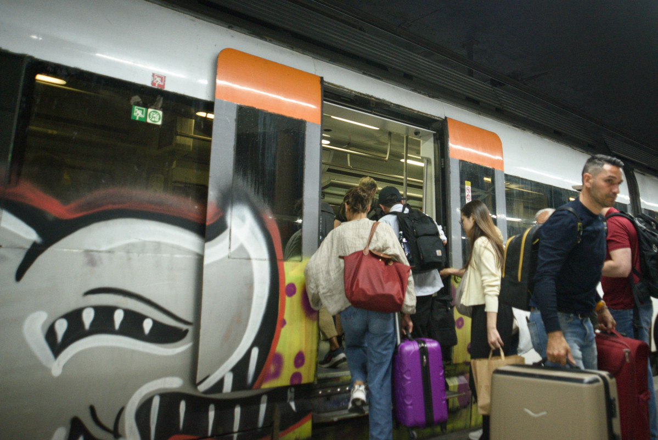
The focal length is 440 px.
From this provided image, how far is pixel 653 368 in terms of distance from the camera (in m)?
5.46

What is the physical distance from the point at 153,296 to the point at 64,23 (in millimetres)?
1494

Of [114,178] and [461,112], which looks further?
[461,112]

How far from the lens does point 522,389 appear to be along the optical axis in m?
1.91

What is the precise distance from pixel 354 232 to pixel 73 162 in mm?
1616

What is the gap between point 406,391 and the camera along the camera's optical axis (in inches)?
109

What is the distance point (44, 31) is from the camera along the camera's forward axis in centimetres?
224

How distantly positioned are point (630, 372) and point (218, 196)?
234cm

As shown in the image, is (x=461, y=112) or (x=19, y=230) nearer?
(x=19, y=230)

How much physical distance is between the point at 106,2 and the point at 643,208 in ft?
22.7

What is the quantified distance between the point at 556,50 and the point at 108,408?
5.29 meters

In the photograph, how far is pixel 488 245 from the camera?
9.31 ft

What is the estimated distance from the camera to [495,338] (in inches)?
104

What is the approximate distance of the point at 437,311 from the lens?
3.54 metres

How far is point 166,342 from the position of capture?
2369mm

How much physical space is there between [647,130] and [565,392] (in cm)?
721

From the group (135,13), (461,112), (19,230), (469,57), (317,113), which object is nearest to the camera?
(19,230)

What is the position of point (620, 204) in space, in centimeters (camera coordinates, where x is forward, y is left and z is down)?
(587, -386, -20)

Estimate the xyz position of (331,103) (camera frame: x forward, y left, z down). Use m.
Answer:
(3.42, -0.02, -0.89)

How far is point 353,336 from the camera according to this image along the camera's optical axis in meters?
2.78

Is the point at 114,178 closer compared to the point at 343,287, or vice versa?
the point at 114,178

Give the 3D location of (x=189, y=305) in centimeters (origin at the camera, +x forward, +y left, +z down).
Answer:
(248, 78, 47)

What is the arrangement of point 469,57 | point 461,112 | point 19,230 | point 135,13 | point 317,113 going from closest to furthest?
point 19,230 < point 135,13 < point 317,113 < point 461,112 < point 469,57
